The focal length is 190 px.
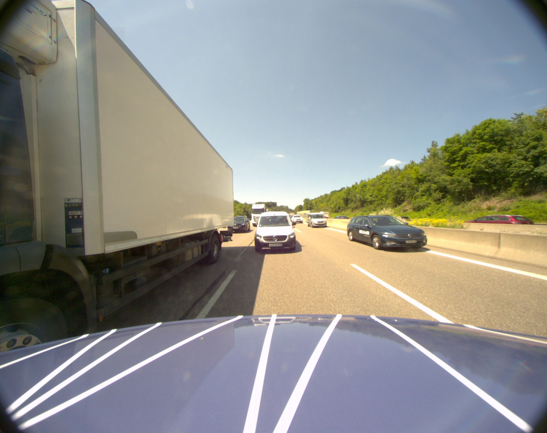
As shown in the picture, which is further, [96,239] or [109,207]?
[109,207]

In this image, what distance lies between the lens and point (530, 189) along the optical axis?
27.9 m

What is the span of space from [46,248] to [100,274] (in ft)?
2.78

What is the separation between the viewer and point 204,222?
18.0ft

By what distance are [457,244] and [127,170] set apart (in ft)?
33.3

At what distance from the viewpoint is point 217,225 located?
6.78 m

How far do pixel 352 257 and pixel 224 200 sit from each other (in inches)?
216

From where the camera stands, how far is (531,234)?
6.78 m

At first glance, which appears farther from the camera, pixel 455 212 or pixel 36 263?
pixel 455 212

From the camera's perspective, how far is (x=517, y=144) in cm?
2902

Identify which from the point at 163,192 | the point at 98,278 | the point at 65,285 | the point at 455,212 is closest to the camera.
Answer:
the point at 65,285

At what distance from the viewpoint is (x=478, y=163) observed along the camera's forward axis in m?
32.4

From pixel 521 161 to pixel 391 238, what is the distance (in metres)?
37.7

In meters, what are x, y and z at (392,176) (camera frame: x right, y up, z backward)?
(38.26, 13.82, -62.31)

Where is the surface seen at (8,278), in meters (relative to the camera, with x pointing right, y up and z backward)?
(-2.04, -0.46, -1.47)

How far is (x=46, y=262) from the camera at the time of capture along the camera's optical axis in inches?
77.0

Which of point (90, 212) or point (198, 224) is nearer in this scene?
point (90, 212)

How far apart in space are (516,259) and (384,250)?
146 inches

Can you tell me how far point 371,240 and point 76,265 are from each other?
904 centimetres

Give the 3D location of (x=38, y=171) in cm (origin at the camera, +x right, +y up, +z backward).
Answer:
(-242, 48, -196)

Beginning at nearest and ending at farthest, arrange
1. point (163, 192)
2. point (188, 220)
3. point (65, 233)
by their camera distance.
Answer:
point (65, 233)
point (163, 192)
point (188, 220)

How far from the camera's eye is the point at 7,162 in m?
1.56

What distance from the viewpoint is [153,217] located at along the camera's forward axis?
3.20m
